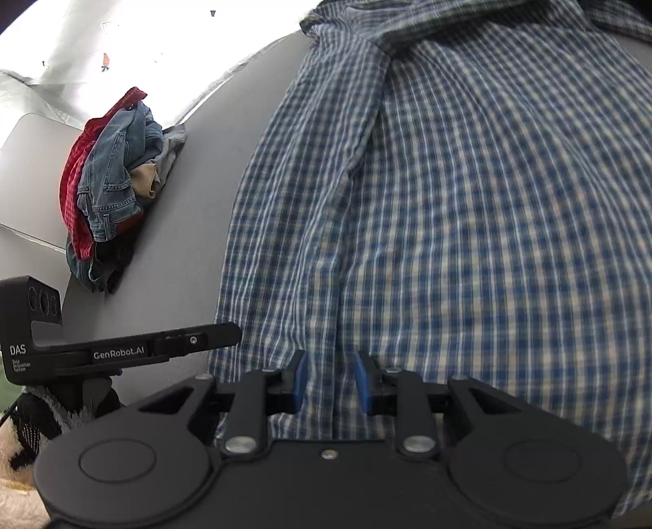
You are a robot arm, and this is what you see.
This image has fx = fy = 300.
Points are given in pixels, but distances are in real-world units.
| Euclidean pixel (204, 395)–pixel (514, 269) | 158 mm |
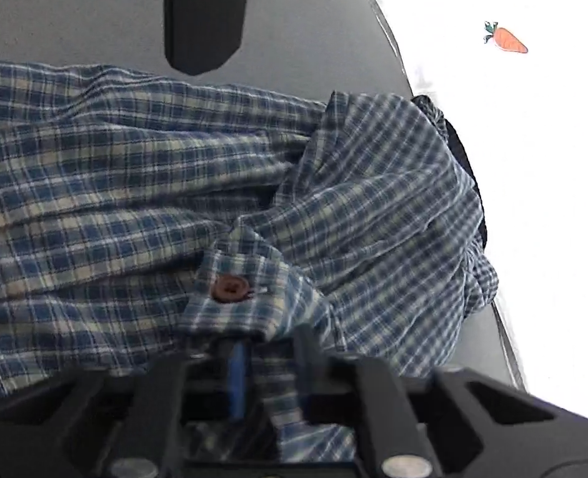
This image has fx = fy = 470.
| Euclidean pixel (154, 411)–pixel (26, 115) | 160 mm |
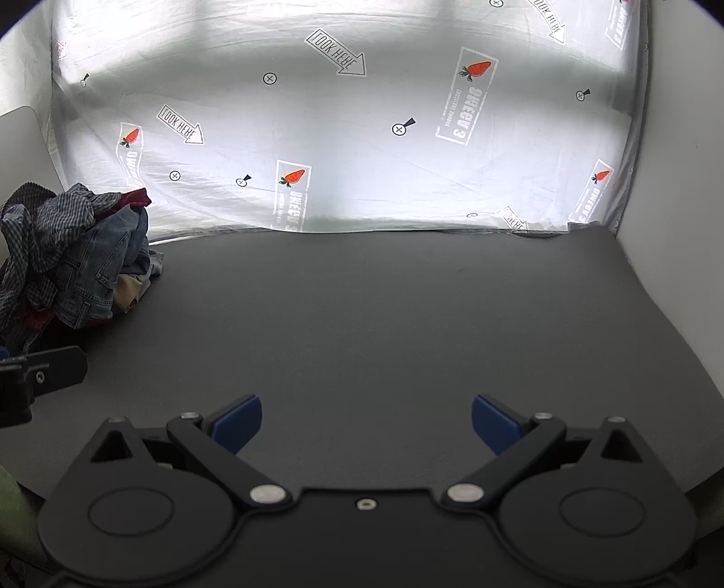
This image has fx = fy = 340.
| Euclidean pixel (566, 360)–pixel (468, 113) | 533 mm |
